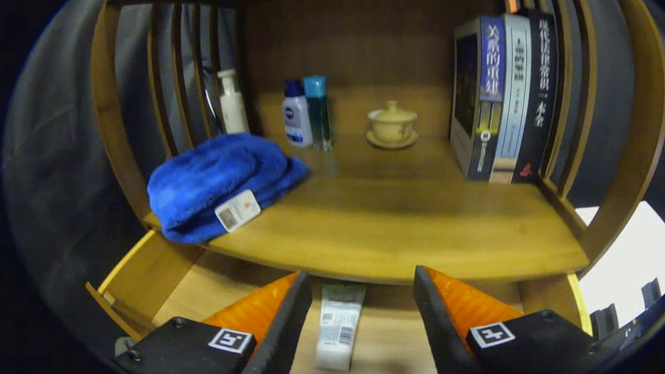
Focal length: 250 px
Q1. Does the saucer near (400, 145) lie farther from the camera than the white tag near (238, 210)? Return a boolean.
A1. true

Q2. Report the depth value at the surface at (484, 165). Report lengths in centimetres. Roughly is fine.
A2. 28 centimetres

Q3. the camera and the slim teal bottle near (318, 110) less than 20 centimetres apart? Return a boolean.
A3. false

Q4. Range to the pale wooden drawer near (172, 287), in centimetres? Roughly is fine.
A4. 31 centimetres

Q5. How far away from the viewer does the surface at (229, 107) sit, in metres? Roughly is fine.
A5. 0.42 metres

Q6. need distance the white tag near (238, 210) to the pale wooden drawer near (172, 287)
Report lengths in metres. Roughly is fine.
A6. 0.23 metres

